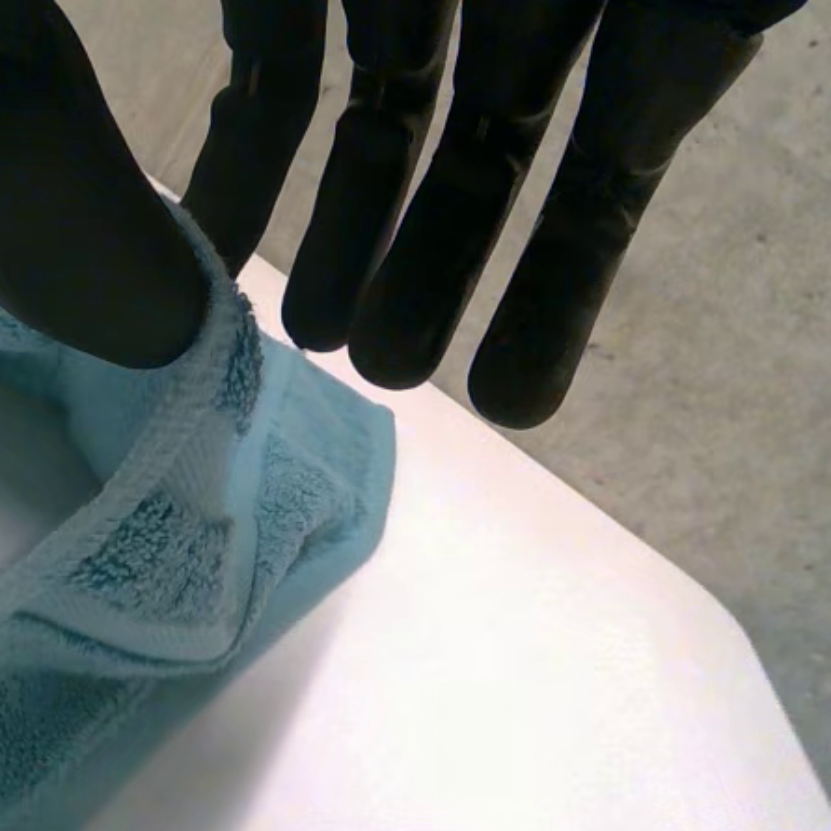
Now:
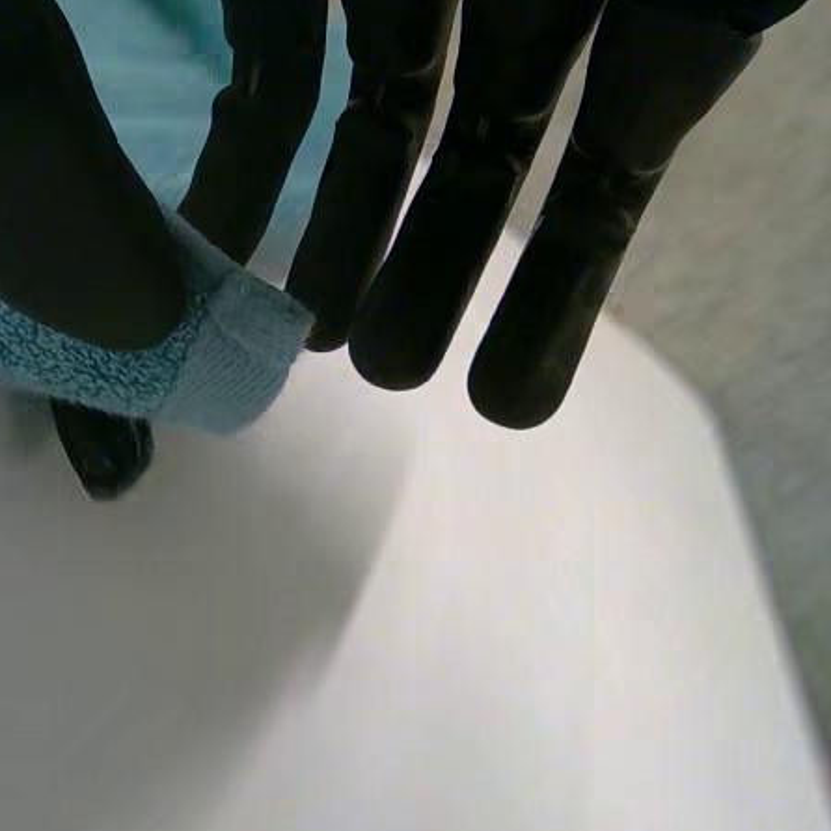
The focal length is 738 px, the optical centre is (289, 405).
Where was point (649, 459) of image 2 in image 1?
[713, 714]
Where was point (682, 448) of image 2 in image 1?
[734, 684]
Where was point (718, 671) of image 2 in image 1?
out of view
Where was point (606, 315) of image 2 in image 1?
[629, 532]
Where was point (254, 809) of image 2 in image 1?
out of view
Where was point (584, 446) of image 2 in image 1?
[662, 725]
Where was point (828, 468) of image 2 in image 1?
out of view
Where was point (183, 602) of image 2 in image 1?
out of view
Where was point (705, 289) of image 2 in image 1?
[720, 505]
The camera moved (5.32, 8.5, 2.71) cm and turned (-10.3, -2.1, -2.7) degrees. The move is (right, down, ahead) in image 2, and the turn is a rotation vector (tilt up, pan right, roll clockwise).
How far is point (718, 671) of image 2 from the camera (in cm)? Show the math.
In image 1: out of view, so can't triangulate
Depth ≈ 29.7 cm
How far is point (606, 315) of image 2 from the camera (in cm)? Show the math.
In image 1: (629, 532)
Lens distortion: small
With the camera's turn undone = (629, 532) rotated by (10.3, 2.1, 2.7) degrees = (653, 416)
Parallax in y = 416 - 315 = 101 px
Pixels from centre = 416 - 405 = 11 px
Depth = (focal length × move down - pixels from centre × move ahead) / parallax = (738 × 8.5 - 11 × 2.71) / 101 = (6273 - 29.81) / 101 = 6243.19 / 101 = 61.8 cm
